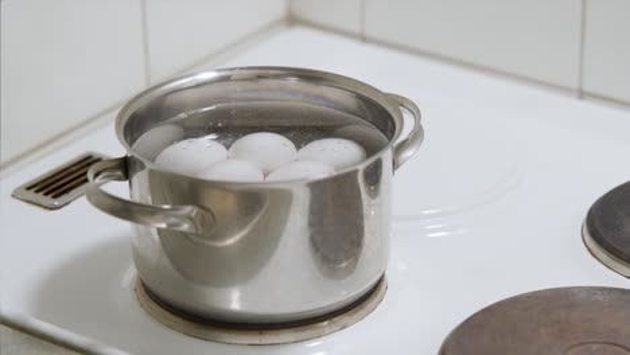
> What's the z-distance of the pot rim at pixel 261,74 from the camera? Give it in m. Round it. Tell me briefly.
1.4 m or so.
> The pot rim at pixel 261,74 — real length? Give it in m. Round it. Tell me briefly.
That's around 0.2 m.
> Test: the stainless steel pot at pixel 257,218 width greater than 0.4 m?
no
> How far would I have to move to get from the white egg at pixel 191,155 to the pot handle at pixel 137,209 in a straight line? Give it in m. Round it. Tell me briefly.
I'd say 0.1 m.
